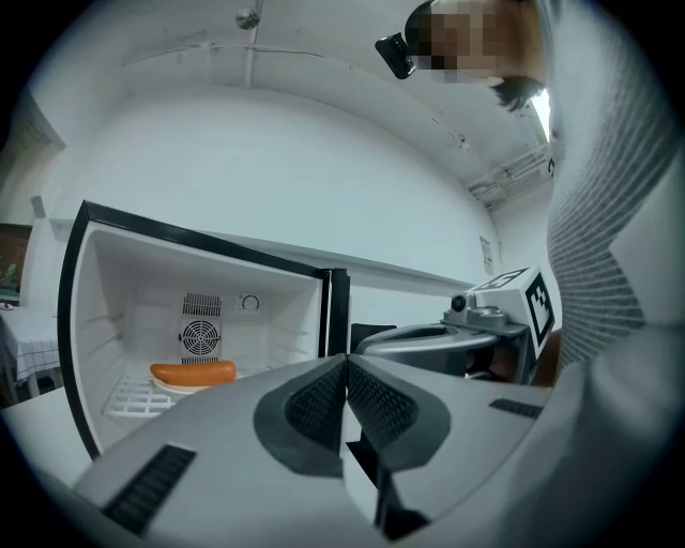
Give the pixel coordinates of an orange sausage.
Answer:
(193, 374)

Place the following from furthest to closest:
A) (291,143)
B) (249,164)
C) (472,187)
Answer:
(472,187) > (291,143) > (249,164)

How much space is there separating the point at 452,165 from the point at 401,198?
1.487m

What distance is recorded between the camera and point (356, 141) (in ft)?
3.918

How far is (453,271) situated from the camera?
4.578 feet

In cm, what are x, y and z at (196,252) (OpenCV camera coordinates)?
(-18.4, -2.8, 16.0)

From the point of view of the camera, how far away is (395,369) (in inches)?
3.02

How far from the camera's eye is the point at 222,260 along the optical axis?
188mm

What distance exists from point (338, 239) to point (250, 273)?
757 millimetres

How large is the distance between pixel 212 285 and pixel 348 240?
0.787 metres

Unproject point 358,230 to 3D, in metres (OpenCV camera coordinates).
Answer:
(0.094, -0.287, 1.029)

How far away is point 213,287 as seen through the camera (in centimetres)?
32.3

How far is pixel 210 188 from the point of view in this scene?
701mm

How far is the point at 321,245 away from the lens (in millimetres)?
917

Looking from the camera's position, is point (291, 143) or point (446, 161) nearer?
point (291, 143)

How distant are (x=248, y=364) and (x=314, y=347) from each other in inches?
8.84

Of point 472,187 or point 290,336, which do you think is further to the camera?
point 472,187

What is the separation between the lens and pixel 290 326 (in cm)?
34.9
